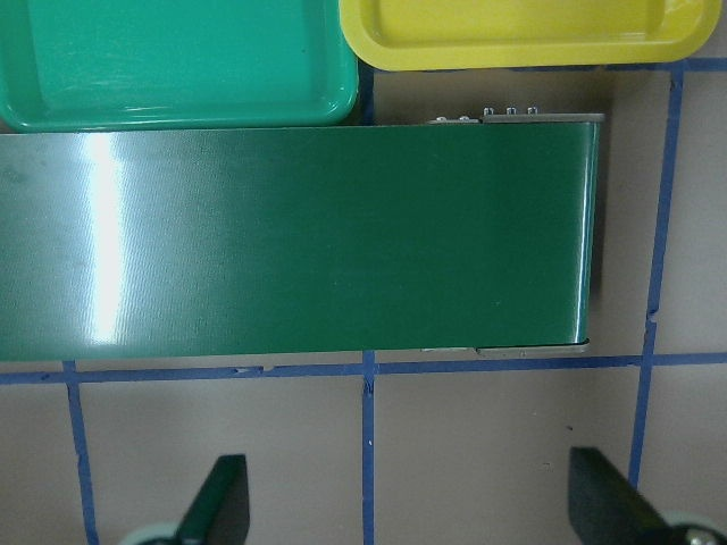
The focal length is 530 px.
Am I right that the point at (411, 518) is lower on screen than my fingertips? yes
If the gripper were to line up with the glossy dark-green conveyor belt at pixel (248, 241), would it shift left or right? left
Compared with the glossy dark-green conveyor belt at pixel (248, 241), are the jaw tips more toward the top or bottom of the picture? bottom
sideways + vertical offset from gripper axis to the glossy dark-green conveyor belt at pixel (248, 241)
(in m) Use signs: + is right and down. (-0.089, -0.057)
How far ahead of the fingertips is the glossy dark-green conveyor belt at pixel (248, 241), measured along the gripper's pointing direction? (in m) 0.193
